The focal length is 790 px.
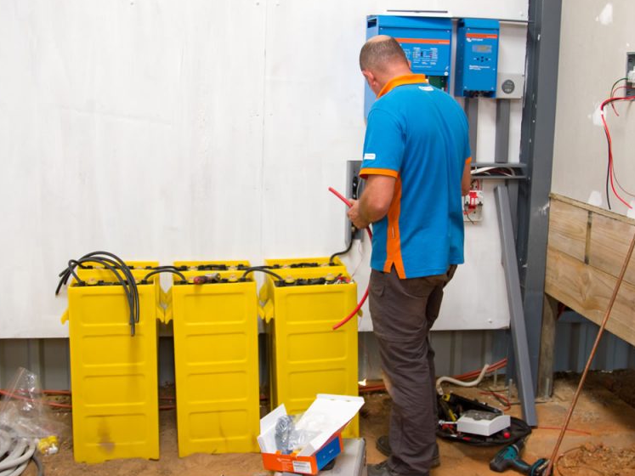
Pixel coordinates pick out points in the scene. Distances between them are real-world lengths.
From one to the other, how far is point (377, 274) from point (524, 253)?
3.62ft

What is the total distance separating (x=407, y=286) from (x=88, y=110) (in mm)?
1712

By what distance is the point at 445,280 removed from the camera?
2.99 meters

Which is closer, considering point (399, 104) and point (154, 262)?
point (399, 104)

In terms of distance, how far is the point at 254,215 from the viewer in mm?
3745

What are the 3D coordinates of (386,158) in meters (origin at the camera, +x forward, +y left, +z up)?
(2.71, -0.24, 0.27)

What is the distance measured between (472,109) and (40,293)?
7.30 ft

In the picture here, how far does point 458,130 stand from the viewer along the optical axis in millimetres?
2925

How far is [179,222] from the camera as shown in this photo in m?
3.71

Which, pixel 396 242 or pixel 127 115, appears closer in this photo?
pixel 396 242

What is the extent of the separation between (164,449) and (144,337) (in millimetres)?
561

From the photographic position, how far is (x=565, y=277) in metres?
3.54

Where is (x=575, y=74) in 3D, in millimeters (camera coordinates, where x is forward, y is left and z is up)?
(3404, -1130, 715)

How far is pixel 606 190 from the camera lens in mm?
3117

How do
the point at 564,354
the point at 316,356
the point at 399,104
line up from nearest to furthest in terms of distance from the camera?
1. the point at 399,104
2. the point at 316,356
3. the point at 564,354

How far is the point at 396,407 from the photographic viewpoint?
3.05 metres

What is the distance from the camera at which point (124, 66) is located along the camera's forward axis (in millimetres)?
3587

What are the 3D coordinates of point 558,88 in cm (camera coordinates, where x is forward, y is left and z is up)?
(361, -112, 69)

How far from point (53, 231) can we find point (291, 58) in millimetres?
1361

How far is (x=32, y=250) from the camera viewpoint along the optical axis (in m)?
3.67

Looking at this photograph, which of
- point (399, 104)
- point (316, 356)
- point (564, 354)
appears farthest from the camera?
point (564, 354)

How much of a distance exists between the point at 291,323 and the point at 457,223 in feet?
2.76

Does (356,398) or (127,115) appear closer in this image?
(356,398)
